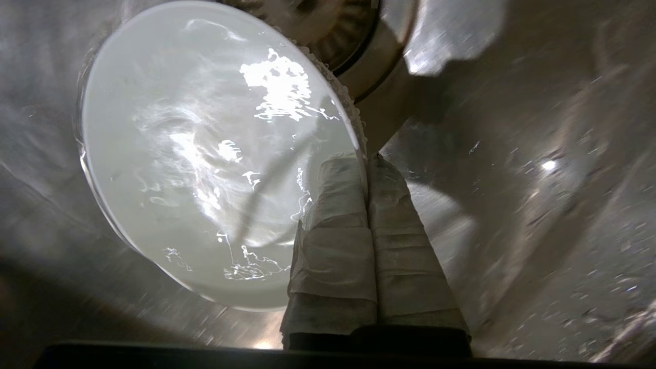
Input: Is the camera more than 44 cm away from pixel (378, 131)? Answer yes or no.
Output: no
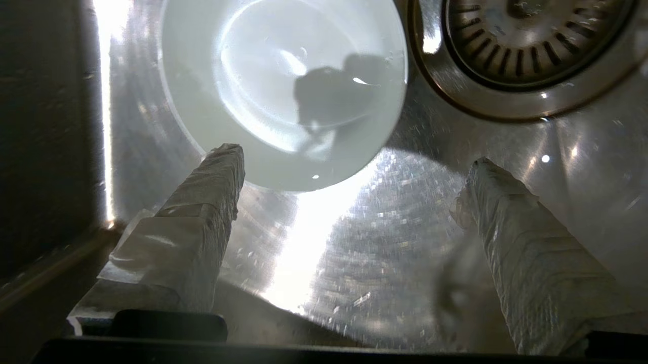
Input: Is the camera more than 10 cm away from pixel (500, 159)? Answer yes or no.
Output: yes
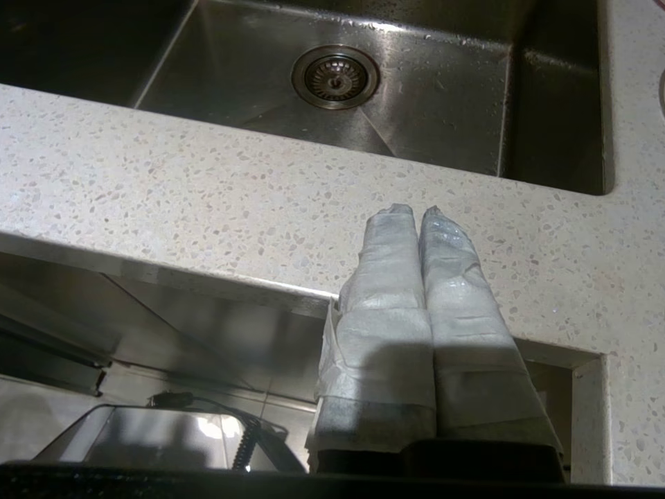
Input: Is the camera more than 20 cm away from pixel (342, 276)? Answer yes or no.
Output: yes
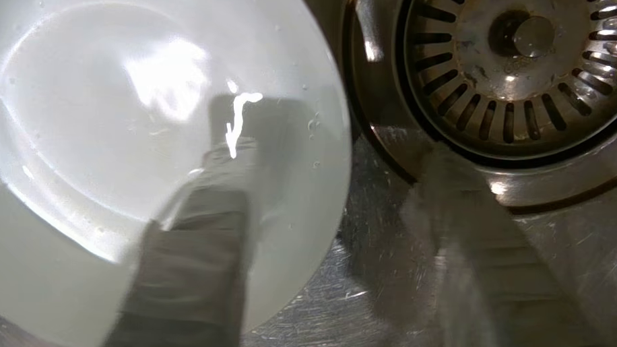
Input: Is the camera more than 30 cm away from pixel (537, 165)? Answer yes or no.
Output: no
